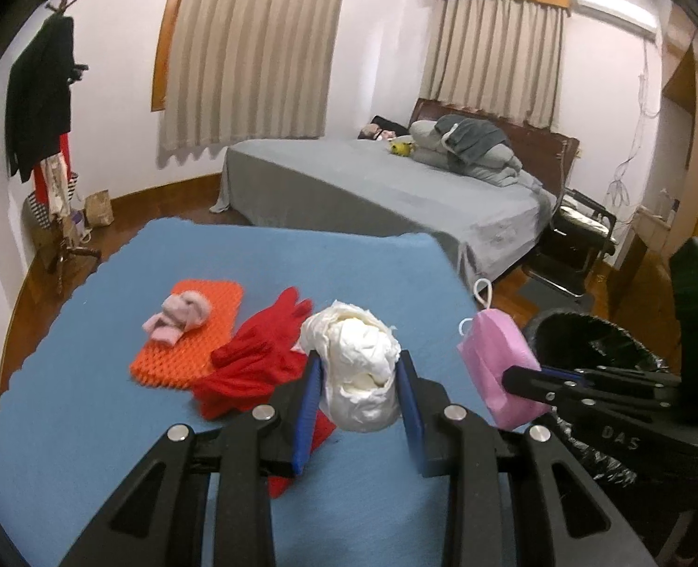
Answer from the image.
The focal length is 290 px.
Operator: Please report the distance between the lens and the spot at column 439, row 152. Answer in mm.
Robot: 1735 mm
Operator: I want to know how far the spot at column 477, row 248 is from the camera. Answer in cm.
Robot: 90 cm
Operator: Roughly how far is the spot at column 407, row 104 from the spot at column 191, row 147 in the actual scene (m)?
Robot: 2.38 m
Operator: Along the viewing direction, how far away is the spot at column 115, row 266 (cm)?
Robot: 35 cm
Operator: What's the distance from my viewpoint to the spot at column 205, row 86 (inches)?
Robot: 65 in
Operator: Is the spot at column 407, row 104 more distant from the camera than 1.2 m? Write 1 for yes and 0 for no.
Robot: 1
